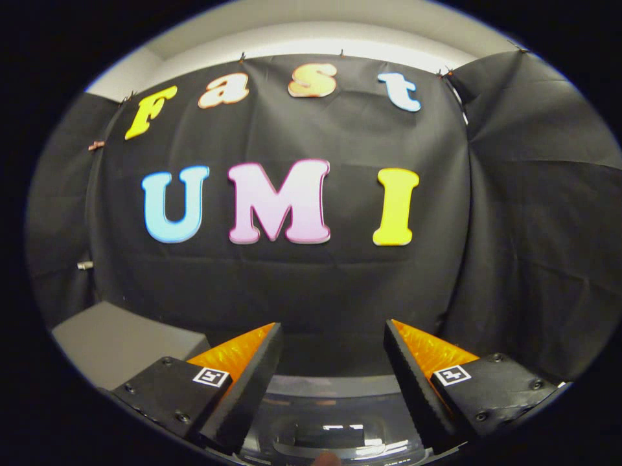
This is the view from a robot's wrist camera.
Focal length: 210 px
1. Camera distance of the booth wall located at column 331, row 285?
29.6 inches
2. Range to the surface at column 496, row 292?
21.1 inches
3. What's the camera depth reading for the surface at column 380, row 156?
26.7 inches
4. For this image, determine the depth of the surface at column 241, row 332.
30.6 inches
5. How far away does the surface at column 483, row 307 sit from the point where this was shot?
23.1 inches
6. Find the distance between the surface at column 214, row 185 and the camera.
27.0 inches
7. Distance of the surface at column 354, row 203 from the lens?
27.7 inches
